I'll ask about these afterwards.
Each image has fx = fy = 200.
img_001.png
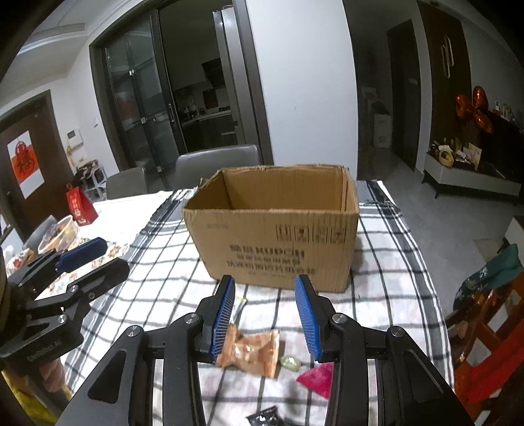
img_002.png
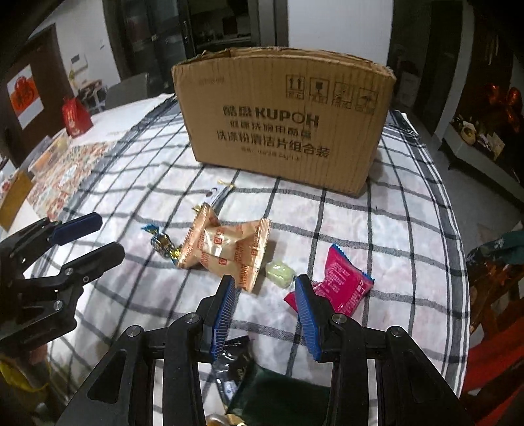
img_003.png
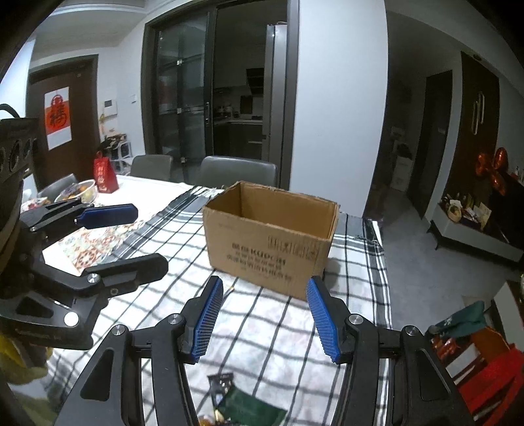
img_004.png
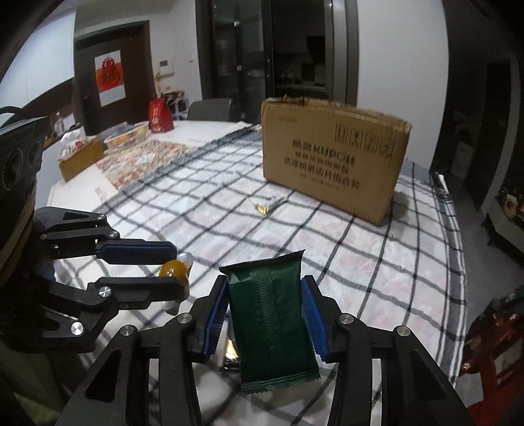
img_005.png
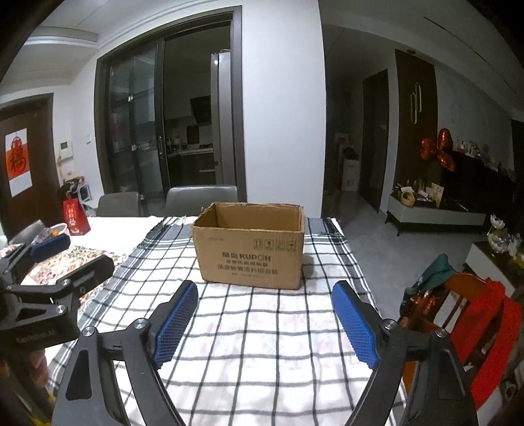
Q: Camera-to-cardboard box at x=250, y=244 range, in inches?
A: 15.7
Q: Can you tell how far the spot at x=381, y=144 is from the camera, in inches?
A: 94.7
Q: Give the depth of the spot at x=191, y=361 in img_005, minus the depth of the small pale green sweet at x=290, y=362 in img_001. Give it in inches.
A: 2.5
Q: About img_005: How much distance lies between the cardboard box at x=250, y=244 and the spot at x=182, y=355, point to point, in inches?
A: 10.1
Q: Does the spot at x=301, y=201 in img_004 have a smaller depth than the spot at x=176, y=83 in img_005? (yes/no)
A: yes
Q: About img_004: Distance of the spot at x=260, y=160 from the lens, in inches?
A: 18.6
